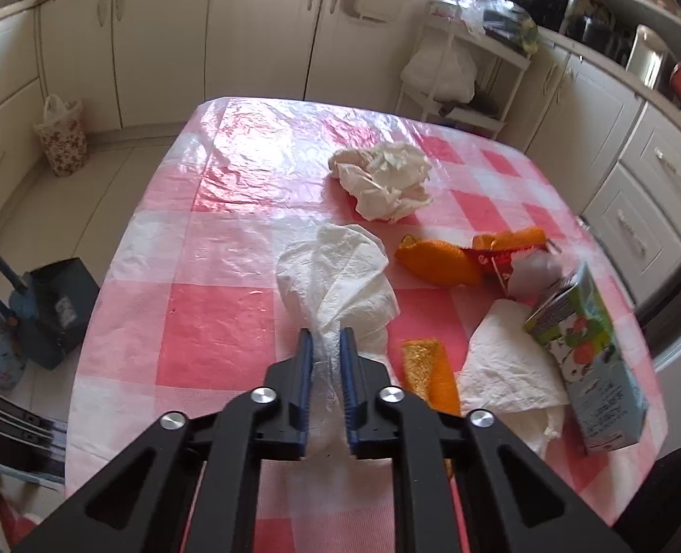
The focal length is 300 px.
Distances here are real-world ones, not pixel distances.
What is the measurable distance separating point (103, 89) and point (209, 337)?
1208 millimetres

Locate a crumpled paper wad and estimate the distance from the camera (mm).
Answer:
[384,180], 185 mm

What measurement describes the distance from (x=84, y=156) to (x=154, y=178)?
108.0 centimetres

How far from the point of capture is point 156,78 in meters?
0.718

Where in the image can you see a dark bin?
(58, 312)

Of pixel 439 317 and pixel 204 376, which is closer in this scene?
pixel 204 376

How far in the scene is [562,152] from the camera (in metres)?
0.687

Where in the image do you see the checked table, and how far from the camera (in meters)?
[209,331], 0.128 meters

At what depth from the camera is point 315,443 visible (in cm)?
10.2

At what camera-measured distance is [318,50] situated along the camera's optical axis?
77.9 cm

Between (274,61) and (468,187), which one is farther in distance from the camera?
(274,61)

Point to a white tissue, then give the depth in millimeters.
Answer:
[336, 283], 130 millimeters

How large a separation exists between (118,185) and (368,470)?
1.057m

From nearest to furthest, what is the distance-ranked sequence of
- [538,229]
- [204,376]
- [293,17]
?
[204,376] < [538,229] < [293,17]

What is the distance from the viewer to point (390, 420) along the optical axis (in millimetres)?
72

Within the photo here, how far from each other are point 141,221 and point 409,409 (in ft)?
0.596

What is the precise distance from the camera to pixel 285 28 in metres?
0.700

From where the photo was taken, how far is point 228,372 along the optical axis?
11.9cm

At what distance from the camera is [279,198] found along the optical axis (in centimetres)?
19.7

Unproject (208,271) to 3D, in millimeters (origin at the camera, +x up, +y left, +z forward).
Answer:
(2, 71, 148)

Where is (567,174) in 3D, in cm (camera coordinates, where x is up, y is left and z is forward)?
(31.0, -72.7, 69.1)
